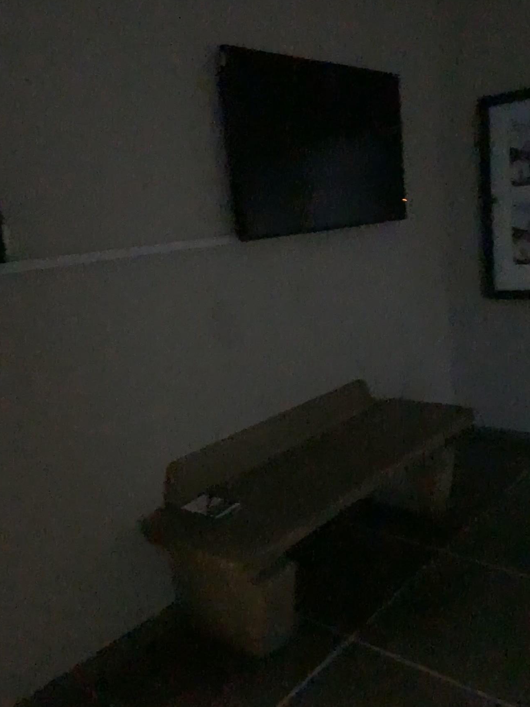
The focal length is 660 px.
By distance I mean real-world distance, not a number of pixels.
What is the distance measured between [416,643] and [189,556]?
84 centimetres

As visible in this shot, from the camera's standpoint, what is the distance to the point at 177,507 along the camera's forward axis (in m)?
2.42

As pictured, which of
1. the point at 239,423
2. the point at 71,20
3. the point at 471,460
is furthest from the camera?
the point at 471,460

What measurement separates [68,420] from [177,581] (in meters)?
0.80

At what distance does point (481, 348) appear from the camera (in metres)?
3.99

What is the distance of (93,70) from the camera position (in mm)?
2135

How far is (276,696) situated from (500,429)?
8.08 ft

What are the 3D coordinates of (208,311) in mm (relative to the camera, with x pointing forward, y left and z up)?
(2605, 224, 166)

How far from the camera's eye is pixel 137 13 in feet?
7.34

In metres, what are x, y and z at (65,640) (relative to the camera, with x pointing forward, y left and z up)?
(2.22, 0.66, -0.95)

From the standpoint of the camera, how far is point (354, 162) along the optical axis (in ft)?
10.2

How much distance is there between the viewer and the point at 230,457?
2.69m

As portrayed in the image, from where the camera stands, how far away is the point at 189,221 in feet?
8.19

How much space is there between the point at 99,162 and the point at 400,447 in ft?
5.55

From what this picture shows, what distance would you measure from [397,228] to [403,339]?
629 mm

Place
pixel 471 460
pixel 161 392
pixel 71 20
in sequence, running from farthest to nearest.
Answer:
pixel 471 460
pixel 161 392
pixel 71 20

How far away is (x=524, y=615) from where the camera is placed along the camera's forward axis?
7.71 ft

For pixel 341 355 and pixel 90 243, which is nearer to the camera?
pixel 90 243

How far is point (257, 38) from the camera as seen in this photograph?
2.69 meters

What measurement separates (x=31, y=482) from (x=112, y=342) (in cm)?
52

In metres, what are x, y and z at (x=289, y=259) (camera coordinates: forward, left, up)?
(2.95, -0.11, 0.42)

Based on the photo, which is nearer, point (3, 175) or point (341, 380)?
point (3, 175)
